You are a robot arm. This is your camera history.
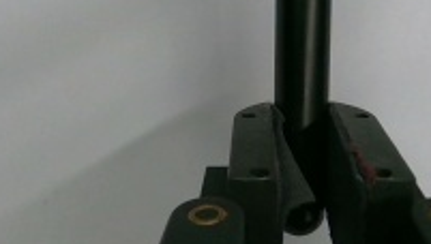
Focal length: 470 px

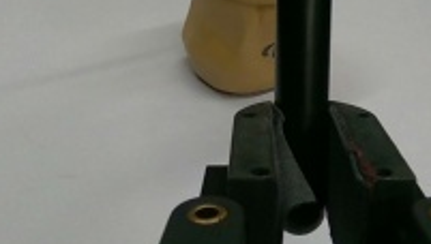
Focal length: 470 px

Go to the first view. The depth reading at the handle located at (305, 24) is eighty-two millimetres.
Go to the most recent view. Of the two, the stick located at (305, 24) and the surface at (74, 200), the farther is the surface at (74, 200).
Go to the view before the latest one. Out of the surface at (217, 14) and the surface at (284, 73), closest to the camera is the surface at (284, 73).
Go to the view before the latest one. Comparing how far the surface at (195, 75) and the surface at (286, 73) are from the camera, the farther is the surface at (195, 75).
